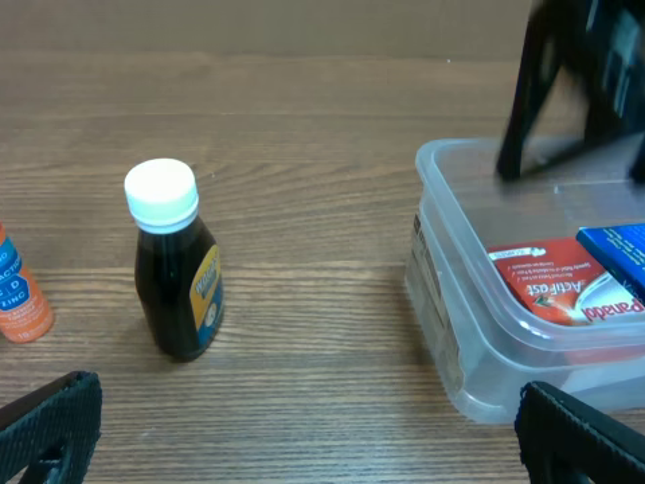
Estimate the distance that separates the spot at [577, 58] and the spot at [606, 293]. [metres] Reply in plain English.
Straight-line distance, the spot at [577, 58] to the spot at [606, 293]: 0.157 m.
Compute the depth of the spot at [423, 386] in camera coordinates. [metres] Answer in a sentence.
From where the picture was taken, the spot at [423, 386] is about 0.247 m away.
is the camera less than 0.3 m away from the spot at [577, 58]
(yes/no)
yes
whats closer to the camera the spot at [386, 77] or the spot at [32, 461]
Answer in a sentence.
In the depth comparison of the spot at [386, 77] and the spot at [32, 461], the closer one is the spot at [32, 461].
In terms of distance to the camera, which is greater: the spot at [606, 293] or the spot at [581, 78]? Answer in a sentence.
Comparing how far the spot at [606, 293] and the spot at [581, 78] are from the camera, the farther is the spot at [606, 293].
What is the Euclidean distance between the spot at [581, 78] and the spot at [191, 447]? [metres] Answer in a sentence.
distance from the spot at [581, 78] to the spot at [191, 447] is roughly 0.232 m
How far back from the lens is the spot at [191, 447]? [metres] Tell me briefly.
The scene depth at the spot at [191, 447] is 0.213 m.
